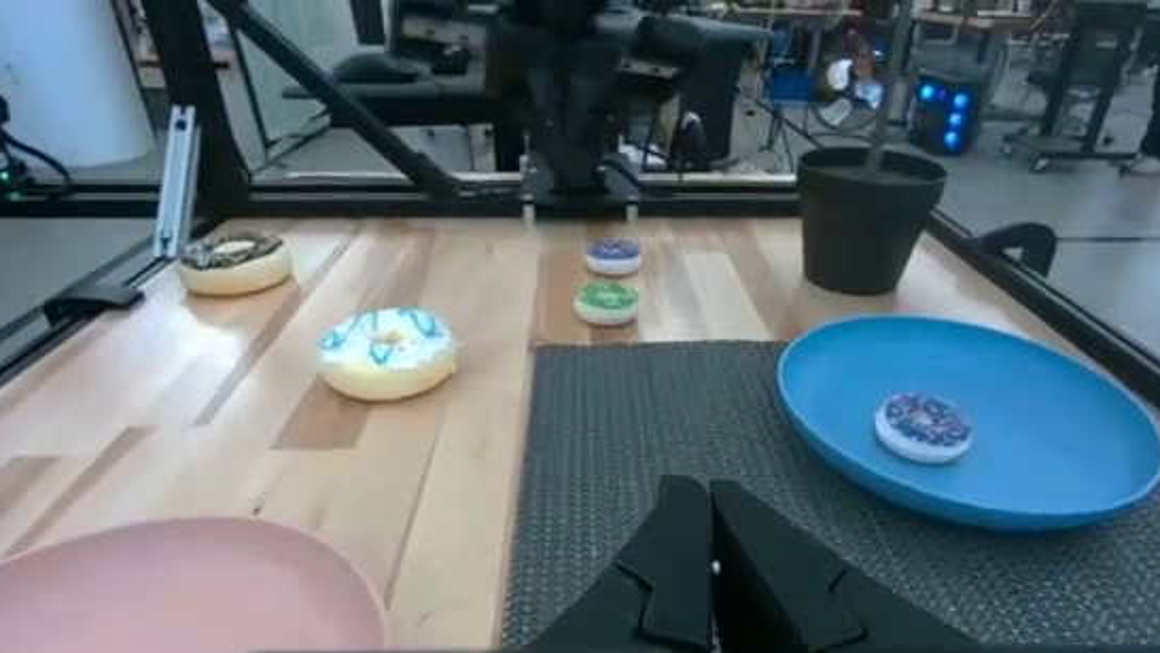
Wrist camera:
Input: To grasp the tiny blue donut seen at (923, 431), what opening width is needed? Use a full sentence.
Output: The tiny blue donut seen at (923, 431) is approximately 50 mm in width.
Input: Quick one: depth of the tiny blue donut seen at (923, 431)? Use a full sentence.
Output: The distance between the camera and the tiny blue donut seen at (923, 431) comes out to 377 mm.
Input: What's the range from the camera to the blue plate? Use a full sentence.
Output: From the viewpoint of this photo, the blue plate is 375 mm away.
